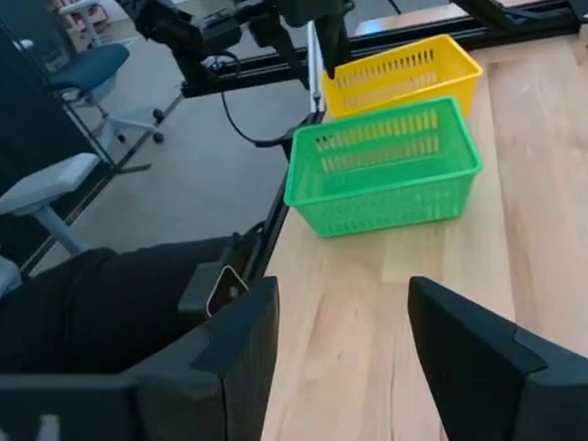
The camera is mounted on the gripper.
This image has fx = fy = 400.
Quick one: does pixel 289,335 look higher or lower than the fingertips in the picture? lower
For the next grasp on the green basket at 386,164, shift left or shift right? right
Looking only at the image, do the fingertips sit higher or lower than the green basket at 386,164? lower
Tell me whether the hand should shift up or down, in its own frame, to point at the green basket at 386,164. down
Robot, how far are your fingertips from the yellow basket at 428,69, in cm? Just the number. 43.4
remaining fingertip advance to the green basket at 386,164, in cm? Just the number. 29.8
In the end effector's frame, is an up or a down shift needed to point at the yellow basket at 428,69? up
